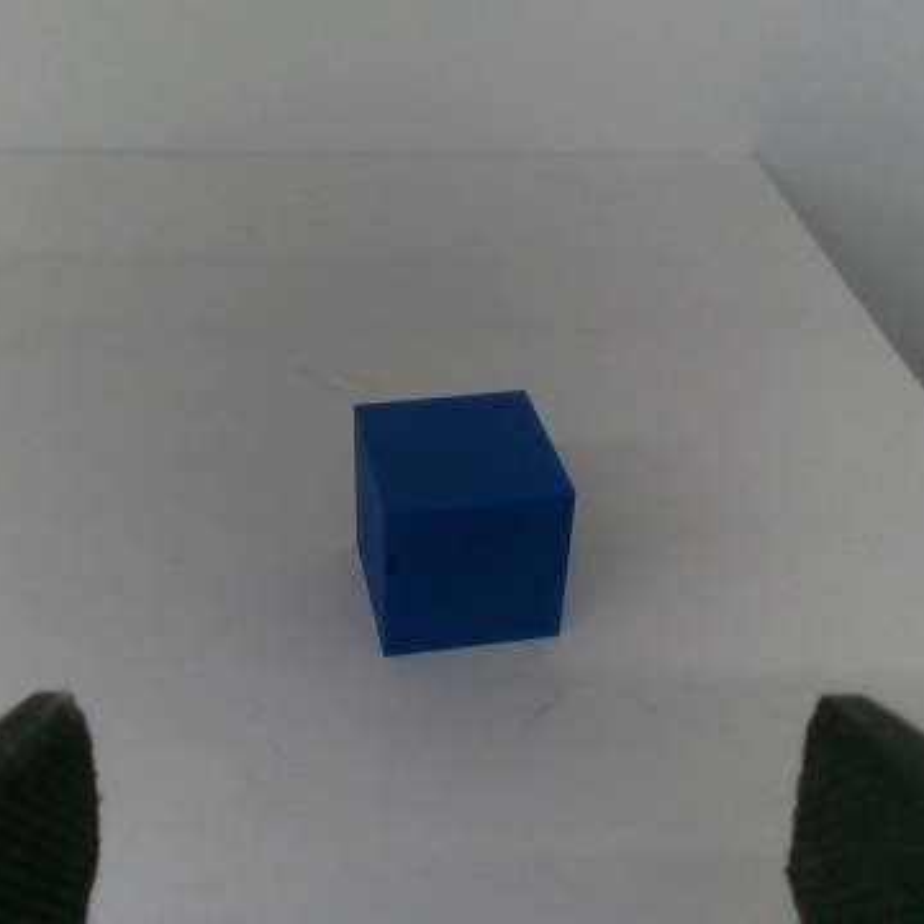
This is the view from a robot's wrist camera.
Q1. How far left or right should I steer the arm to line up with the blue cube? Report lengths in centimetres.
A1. right: 1.1

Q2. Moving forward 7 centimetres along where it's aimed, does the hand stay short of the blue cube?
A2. Yes.

